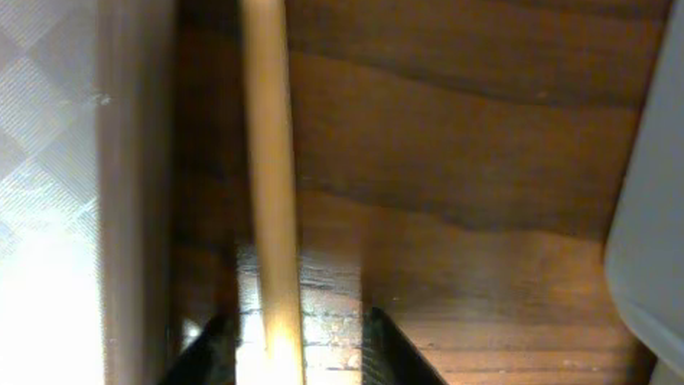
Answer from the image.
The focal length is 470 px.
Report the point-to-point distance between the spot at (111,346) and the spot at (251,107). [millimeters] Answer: About 56 mm.
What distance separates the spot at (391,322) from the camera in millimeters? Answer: About 91 mm.
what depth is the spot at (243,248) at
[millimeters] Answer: About 89 mm.
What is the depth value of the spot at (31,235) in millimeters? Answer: About 81 mm.
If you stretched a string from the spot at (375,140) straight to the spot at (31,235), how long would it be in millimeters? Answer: About 66 mm.
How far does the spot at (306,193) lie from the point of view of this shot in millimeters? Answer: About 88 mm.
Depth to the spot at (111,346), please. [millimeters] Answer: About 90 mm.
